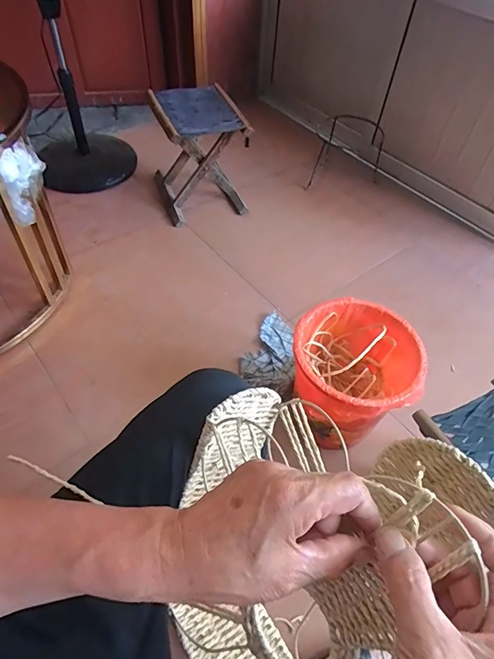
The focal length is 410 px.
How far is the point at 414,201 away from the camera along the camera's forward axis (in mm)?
1514

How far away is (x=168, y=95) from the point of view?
1.304 m

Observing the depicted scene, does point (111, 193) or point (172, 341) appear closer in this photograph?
point (172, 341)

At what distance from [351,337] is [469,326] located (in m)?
0.458

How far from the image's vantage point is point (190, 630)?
45.1 centimetres

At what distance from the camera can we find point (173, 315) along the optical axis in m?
1.156

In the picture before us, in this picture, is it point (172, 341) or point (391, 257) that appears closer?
point (172, 341)

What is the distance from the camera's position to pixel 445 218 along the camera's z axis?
4.793ft

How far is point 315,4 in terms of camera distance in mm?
1630

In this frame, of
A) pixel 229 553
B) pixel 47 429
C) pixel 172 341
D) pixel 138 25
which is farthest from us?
pixel 138 25

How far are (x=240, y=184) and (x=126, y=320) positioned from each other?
0.694 m

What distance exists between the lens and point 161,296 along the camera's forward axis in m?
1.209

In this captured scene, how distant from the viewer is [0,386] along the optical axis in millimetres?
974

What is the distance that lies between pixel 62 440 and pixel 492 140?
4.977 ft

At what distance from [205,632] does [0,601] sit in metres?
0.265

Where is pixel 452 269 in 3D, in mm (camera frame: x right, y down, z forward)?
(654, -192, 1312)

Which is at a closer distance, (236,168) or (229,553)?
(229,553)

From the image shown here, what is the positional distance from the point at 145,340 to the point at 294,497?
89.6 cm

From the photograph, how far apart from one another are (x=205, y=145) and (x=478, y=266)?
985 millimetres

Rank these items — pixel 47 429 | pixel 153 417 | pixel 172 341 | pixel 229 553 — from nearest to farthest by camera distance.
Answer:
pixel 229 553 < pixel 153 417 < pixel 47 429 < pixel 172 341

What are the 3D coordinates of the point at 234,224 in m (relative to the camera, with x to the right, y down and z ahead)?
(-0.042, -0.363, 1.426)

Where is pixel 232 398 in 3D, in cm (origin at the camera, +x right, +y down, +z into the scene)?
(-1.5, 7.1, 42.3)

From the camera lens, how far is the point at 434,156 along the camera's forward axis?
1.462m
